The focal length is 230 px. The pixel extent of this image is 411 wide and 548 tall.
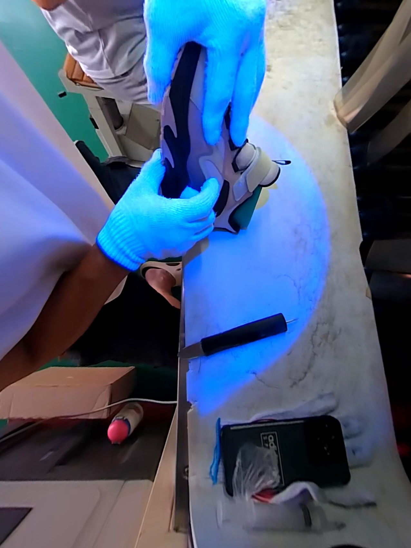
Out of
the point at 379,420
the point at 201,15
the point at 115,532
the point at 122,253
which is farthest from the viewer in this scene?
the point at 115,532

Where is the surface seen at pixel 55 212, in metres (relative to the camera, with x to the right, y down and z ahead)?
(-0.166, -0.069, 0.257)

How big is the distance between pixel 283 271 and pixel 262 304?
0.065m

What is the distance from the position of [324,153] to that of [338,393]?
40.1 centimetres

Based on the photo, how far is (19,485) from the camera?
1.620ft

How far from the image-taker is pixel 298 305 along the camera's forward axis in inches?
14.56

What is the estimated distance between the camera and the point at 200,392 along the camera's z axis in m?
0.345

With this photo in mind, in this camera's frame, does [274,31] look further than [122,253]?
Yes

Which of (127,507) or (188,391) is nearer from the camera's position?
(188,391)

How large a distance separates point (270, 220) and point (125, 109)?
100.6 centimetres

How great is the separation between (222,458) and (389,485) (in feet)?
0.732

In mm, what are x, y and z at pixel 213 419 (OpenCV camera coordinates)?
(11, 210, 335)

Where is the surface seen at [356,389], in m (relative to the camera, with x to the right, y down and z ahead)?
(0.221, 0.169, 0.341)

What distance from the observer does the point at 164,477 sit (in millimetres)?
444

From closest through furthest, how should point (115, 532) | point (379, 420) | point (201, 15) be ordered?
point (201, 15)
point (379, 420)
point (115, 532)

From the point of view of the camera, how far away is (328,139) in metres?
0.424

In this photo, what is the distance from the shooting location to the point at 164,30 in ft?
0.630

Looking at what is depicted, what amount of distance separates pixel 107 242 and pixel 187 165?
136 millimetres

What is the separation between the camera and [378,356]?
35.4 centimetres

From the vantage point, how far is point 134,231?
0.901 ft

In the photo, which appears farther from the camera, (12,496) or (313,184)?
(12,496)

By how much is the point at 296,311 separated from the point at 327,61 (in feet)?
1.632

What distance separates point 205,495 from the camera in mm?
298
